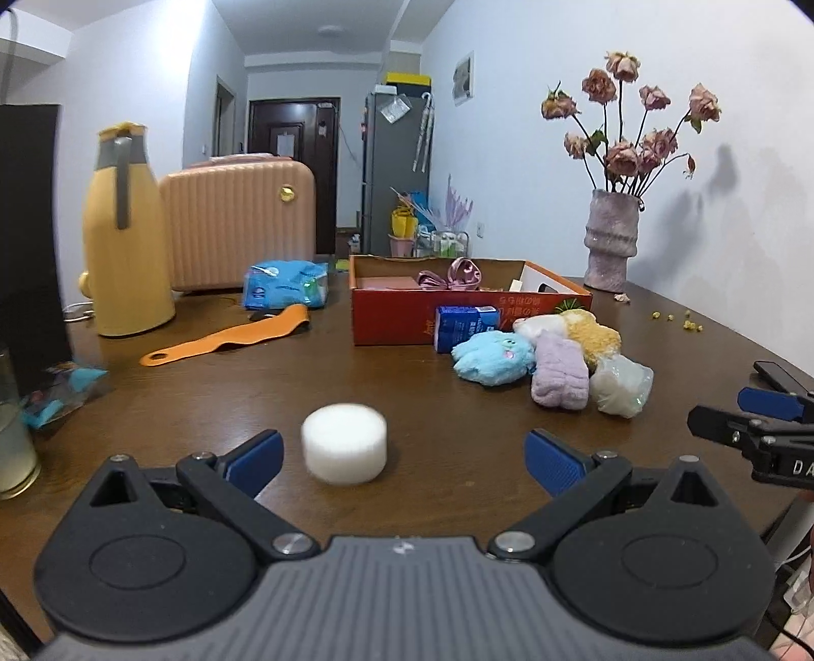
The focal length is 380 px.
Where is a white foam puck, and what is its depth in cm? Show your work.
Position in the image: (344, 451)
Edge pixels: (301, 444), (387, 444)
Size in the image = 387 - 301 = 86 px
Physical size ≈ 5.7 cm
Distance = focal length * physical size / size in the image = 380 * 5.7 / 86 = 25.2 cm
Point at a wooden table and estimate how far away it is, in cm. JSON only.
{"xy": [458, 408], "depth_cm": 33.6}
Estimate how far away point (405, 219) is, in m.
2.751
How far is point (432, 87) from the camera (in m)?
2.726
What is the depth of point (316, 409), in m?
0.323
